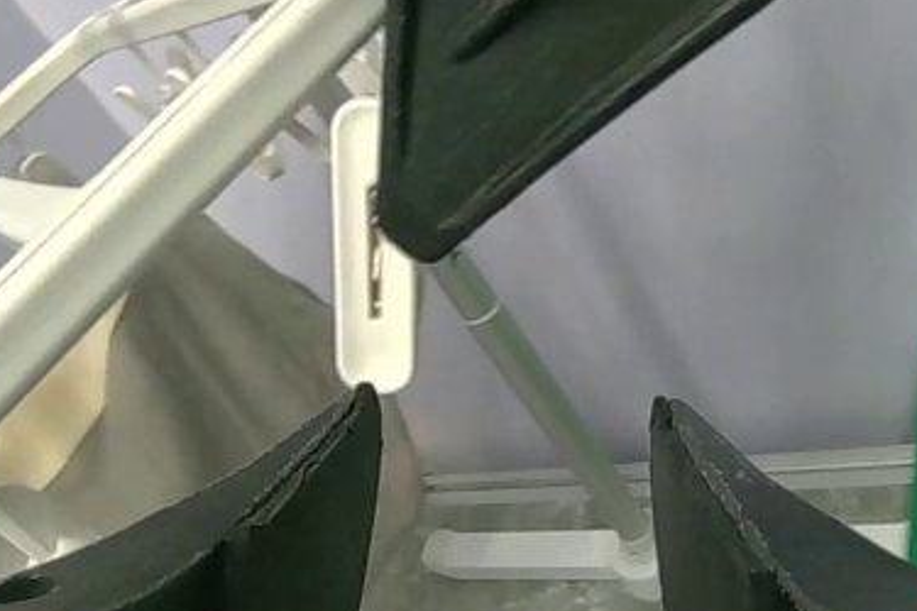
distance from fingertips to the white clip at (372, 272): 4.5 cm
